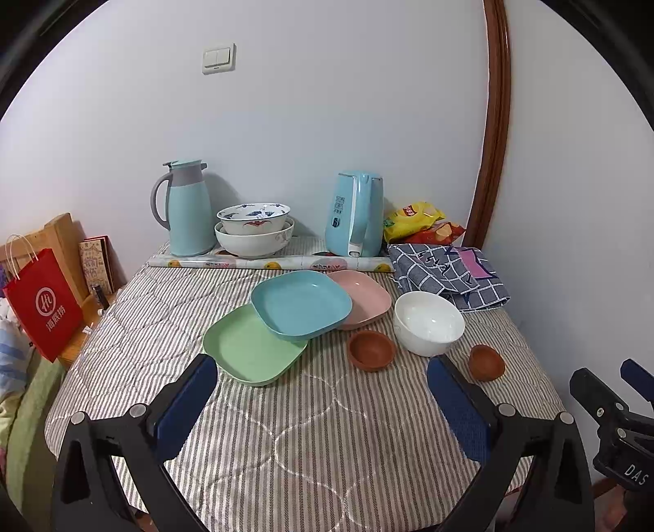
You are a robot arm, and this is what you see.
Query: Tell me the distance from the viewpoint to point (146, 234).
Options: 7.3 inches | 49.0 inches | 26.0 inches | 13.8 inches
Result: 26.0 inches
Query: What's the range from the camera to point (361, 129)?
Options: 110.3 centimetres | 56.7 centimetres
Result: 56.7 centimetres
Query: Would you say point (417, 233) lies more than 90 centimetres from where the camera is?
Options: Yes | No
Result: No
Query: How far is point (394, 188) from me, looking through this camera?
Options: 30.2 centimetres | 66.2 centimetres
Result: 66.2 centimetres
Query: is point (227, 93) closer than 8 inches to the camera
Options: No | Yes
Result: No
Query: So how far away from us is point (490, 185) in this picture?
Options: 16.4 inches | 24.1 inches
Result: 24.1 inches
